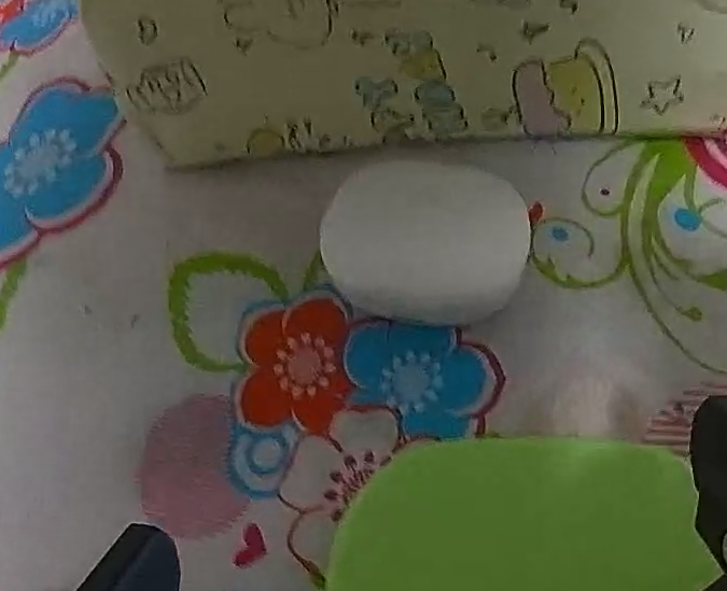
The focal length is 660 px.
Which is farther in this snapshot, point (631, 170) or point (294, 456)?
point (631, 170)

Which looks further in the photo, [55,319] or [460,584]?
[55,319]

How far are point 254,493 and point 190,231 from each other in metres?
0.09

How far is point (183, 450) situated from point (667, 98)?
169mm

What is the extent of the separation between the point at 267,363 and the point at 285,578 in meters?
0.06

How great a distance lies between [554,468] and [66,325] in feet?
0.47

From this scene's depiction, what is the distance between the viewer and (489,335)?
0.17 meters

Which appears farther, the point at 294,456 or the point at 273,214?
the point at 273,214

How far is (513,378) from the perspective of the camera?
160mm

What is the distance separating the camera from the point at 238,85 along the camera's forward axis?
0.18 metres

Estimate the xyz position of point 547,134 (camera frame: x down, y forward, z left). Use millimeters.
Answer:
(-51, 196, -56)

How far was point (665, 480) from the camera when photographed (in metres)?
0.14

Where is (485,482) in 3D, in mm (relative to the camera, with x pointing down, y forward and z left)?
(41, 140, -26)

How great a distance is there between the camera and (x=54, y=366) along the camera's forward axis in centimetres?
17.7

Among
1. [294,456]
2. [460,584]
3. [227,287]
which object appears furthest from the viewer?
[227,287]

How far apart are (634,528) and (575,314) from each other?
5.9 centimetres

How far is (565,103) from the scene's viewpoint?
0.18m

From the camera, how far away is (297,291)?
0.18 metres

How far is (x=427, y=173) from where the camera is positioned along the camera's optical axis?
0.586 feet

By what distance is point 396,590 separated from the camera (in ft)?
0.42

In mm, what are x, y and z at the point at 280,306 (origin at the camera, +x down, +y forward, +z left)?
(3, 179, 23)

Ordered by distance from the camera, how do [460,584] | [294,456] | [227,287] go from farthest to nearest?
[227,287] → [294,456] → [460,584]

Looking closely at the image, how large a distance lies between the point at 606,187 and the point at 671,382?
0.218ft
